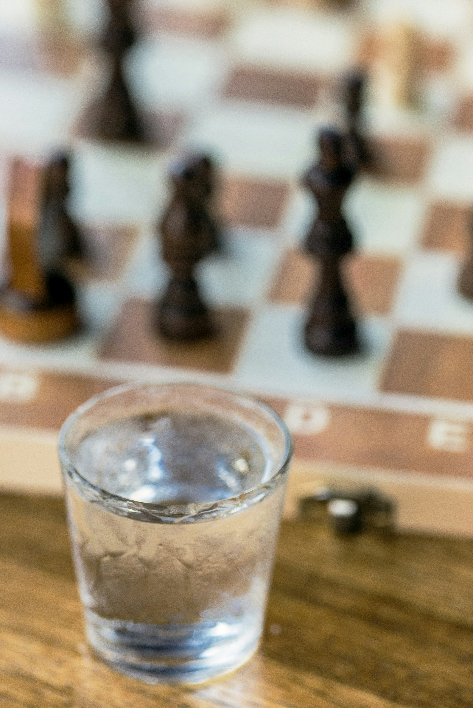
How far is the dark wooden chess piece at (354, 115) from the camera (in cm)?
77.3
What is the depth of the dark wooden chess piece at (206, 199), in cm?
69.5
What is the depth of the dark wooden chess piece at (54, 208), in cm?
69.8
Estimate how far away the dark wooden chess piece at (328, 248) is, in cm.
68.2
